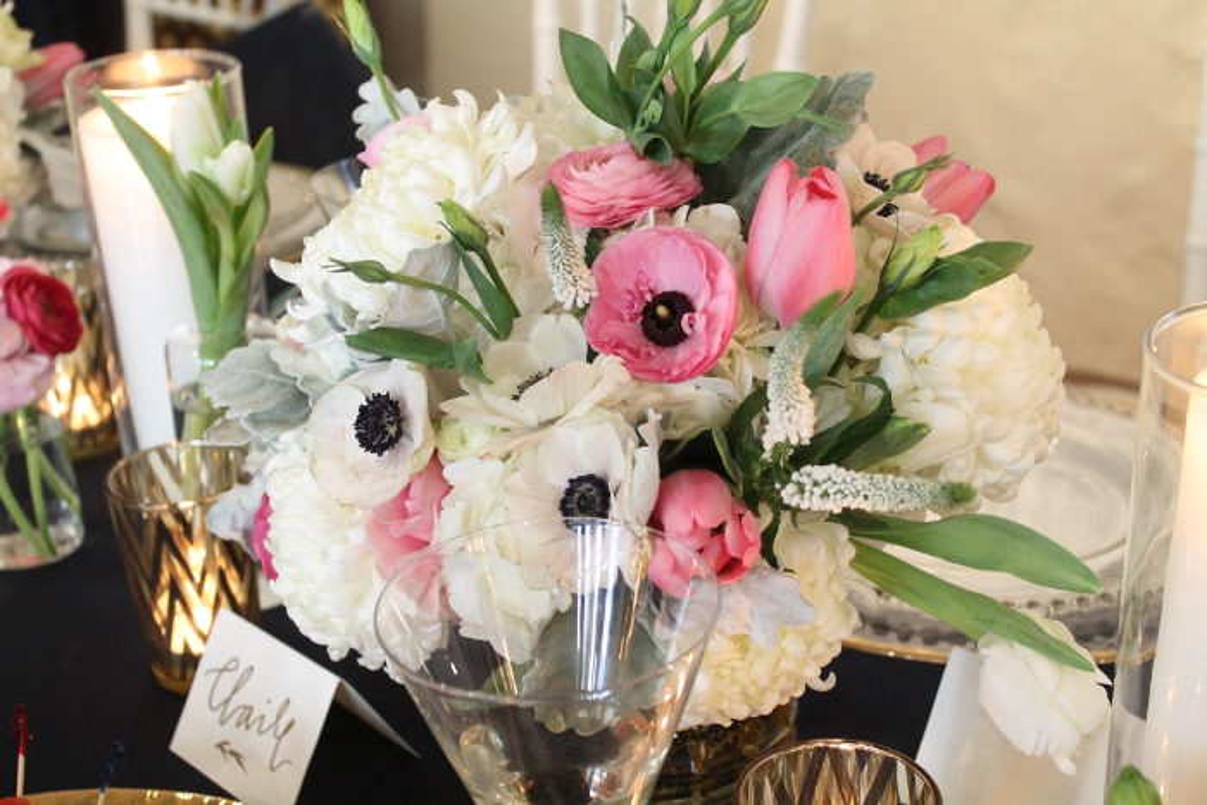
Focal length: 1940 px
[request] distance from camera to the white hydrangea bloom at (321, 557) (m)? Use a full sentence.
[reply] The white hydrangea bloom at (321, 557) is at a depth of 0.757 meters.
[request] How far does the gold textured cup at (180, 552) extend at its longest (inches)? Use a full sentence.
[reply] End to end, the gold textured cup at (180, 552) spans about 4.7 inches.
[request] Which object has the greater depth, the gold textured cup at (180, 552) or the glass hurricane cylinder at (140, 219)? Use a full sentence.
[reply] Of the gold textured cup at (180, 552) and the glass hurricane cylinder at (140, 219), the one with the larger depth is the glass hurricane cylinder.
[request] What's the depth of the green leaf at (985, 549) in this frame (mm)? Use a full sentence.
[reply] The camera is separated from the green leaf at (985, 549) by 715 millimeters.
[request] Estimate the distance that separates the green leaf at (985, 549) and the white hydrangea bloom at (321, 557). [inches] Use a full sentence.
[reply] From the green leaf at (985, 549) to the white hydrangea bloom at (321, 557) it is 10.0 inches.
